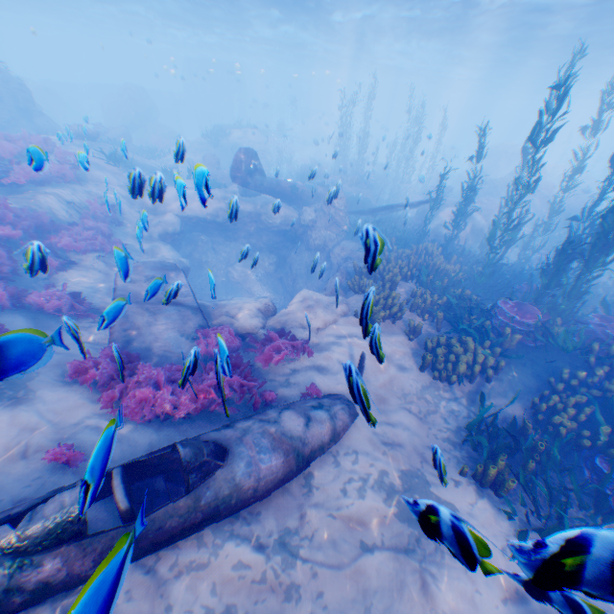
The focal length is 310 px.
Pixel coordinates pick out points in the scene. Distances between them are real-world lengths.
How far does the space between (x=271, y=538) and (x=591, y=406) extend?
22.2 feet

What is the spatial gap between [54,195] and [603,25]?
33780mm

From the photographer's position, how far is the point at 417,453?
6.00 metres

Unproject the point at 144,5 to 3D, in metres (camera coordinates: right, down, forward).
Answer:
(-16.42, -30.47, 31.00)

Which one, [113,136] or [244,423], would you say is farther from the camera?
[113,136]

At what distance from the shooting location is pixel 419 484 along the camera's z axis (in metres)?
5.45

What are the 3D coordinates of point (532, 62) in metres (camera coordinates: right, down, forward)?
(22.86, -24.70, 31.06)

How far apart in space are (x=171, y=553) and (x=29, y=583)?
1.43 meters

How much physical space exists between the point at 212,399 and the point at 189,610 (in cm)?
310

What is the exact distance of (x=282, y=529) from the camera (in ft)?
15.0

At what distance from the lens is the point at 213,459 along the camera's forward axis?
4.28 metres

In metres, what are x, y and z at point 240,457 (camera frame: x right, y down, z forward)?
(-1.01, 2.28, 4.67)

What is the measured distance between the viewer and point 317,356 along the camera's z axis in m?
7.78

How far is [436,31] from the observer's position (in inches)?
1022

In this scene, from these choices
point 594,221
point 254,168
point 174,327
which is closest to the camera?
point 174,327

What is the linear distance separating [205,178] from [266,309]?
6.76m

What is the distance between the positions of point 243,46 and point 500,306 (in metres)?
53.9

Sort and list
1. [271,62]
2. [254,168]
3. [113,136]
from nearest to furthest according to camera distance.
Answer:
[254,168] → [113,136] → [271,62]

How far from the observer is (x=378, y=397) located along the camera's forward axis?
696 cm

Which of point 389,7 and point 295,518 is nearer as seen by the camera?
point 295,518

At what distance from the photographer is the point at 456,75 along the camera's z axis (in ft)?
139

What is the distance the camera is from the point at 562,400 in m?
6.68

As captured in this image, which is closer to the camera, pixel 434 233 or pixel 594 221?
pixel 594 221
